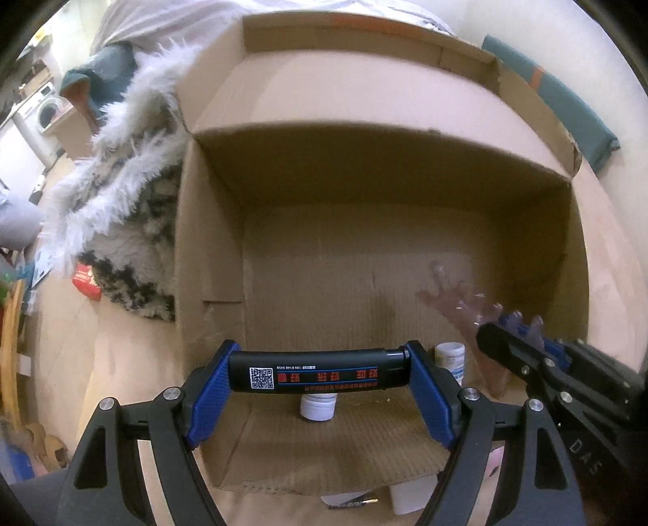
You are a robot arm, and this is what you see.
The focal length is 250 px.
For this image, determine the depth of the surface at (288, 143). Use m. It's about 0.113 metres away.
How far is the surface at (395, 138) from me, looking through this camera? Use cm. Estimated at 11.0 centimetres.
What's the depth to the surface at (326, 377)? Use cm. About 9.5 centimetres.
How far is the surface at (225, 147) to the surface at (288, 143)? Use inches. approx 1.3 inches
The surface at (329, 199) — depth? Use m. Looks like 0.194 metres.
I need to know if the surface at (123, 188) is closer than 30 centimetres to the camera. yes
